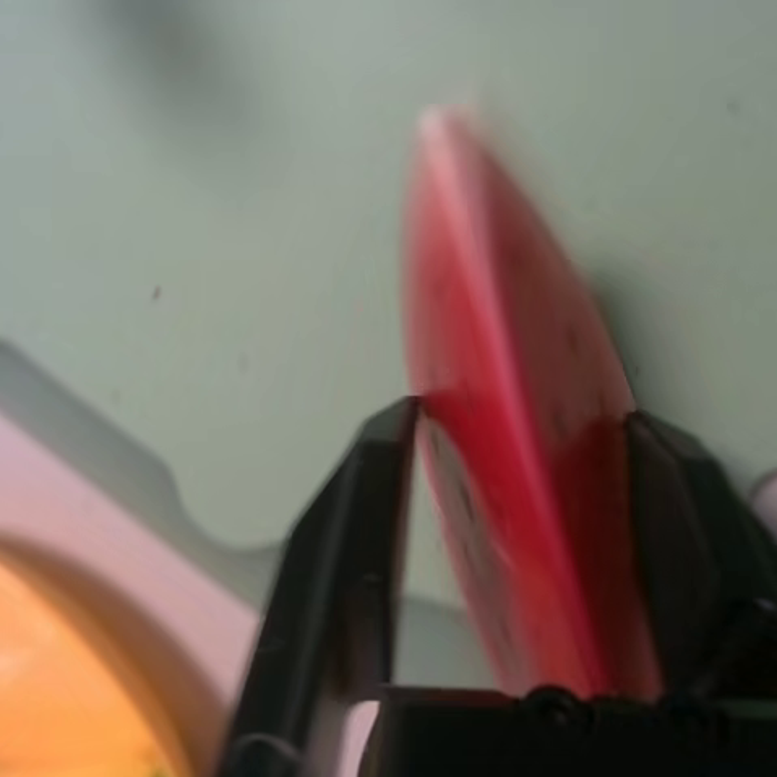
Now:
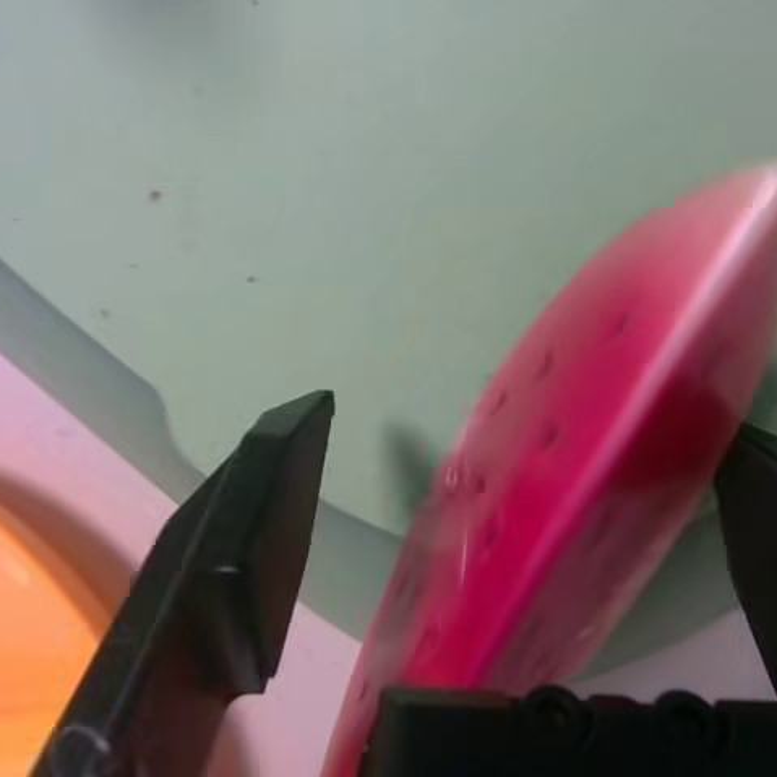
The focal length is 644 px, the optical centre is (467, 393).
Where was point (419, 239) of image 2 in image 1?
[389, 318]
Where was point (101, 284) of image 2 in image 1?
[114, 371]
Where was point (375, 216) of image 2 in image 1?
[349, 300]
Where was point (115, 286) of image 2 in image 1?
[126, 372]
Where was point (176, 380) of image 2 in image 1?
[183, 453]
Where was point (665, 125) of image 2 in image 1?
[600, 207]
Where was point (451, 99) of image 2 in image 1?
[409, 194]
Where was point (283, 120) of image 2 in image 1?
[263, 220]
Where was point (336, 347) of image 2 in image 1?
[323, 418]
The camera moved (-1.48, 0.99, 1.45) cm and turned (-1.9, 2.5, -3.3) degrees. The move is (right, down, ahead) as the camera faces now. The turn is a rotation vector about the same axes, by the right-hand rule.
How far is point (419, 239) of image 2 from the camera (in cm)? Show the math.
Match in image 1: (389, 318)
Lens distortion: small
Without the rotation = (389, 318) rotated by (1.9, -2.5, 3.3) degrees = (365, 291)
Parallax in x = 365 - 419 = -54 px
Pixels from centre = 365 - 467 = -102 px
Depth = (focal length * move right - pixels from centre * move ahead) / parallax = (644 * (-1.48) - (-102) * 1.45) / (-54) = (-953.12 - (-147.9)) / (-54) = -805.22 / (-54) = 14.9 cm
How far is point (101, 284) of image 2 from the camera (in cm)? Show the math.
Match in image 1: (114, 371)
Lens distortion: small
Without the rotation = (114, 371) rotated by (1.9, -2.5, 3.3) degrees = (78, 327)
Parallax in y = 327 - 284 = 43 px
Pixels from centre = 327 - 393 = -66 px
Depth = (focal length * move down - pixels from centre * move ahead) / parallax = (644 * 0.99 - (-66) * 1.45) / 43 = (637.56 - (-95.7)) / 43 = 733.26 / 43 = 17.1 cm
